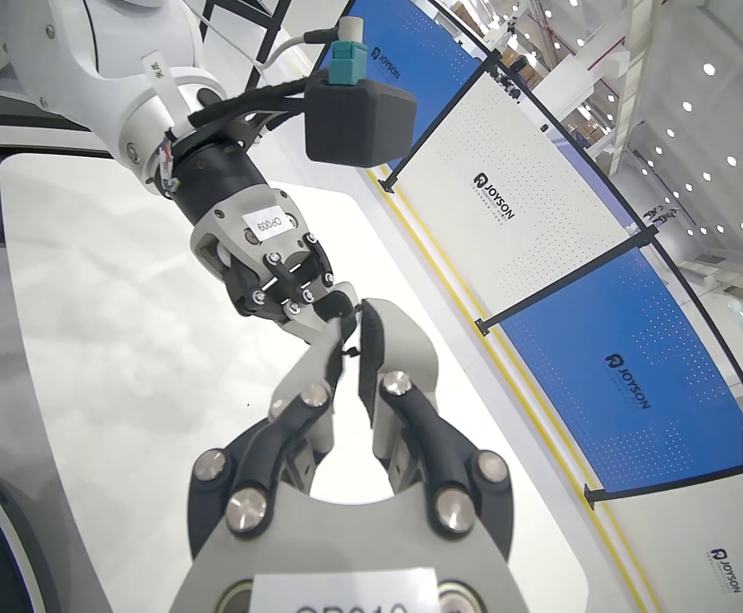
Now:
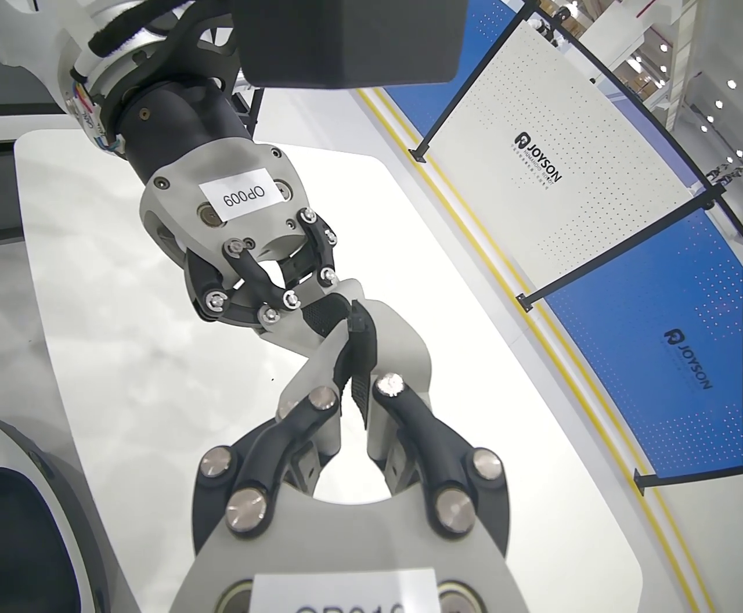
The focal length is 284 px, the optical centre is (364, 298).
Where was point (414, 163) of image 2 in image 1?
[383, 193]
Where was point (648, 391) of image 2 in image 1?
[593, 411]
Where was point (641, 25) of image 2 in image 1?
[591, 77]
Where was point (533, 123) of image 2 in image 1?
[490, 166]
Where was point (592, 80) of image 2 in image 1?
[543, 128]
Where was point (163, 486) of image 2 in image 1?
[144, 509]
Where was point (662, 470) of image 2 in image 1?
[609, 485]
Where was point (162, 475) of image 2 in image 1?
[143, 498]
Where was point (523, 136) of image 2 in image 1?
[481, 176]
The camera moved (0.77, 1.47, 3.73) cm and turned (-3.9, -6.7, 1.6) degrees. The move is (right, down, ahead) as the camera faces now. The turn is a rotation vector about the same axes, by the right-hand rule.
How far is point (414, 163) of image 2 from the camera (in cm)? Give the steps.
Same point in image 1: (383, 193)
Lens distortion: small
Without the rotation = (383, 193) rotated by (3.9, 6.7, -1.6) degrees = (414, 168)
Parallax in y = 168 - 163 = 5 px, too small to triangulate
Depth ≈ 179.5 cm
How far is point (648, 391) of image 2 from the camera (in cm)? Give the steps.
Same point in image 1: (593, 411)
Lens distortion: too large to triangulate
Depth ≈ 149.9 cm
